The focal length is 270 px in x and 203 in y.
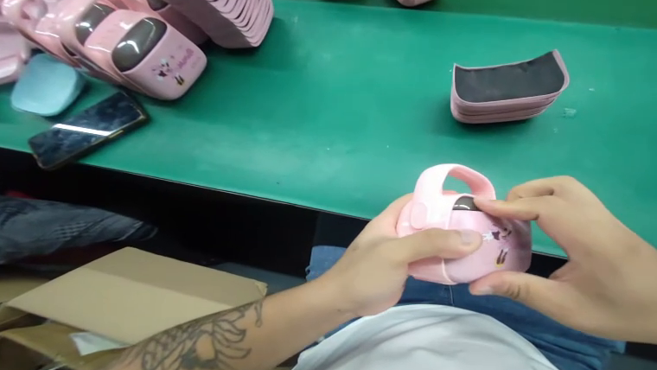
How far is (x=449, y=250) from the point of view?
0.14 metres

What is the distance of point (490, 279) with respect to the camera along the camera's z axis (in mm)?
146

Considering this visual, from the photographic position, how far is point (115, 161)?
452 mm

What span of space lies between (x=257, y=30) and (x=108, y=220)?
0.71 metres

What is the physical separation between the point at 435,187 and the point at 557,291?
0.11m

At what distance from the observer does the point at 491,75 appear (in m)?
0.28

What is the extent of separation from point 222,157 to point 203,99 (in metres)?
0.12

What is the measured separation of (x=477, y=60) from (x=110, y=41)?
1.366 feet

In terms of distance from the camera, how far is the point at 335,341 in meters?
0.32

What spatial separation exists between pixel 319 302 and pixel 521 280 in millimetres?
132

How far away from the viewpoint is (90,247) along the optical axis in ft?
2.71

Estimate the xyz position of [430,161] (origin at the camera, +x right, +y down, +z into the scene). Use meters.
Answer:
(0.123, -0.037, 0.316)

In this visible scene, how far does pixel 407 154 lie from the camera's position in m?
0.33

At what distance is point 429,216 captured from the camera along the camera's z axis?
170 millimetres

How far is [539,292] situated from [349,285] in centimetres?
11.8

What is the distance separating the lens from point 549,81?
256 mm

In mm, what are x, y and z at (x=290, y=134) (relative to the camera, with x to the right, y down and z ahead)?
(-45, -84, 389)

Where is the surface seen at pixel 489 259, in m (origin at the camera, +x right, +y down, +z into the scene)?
(0.104, 0.063, 0.152)
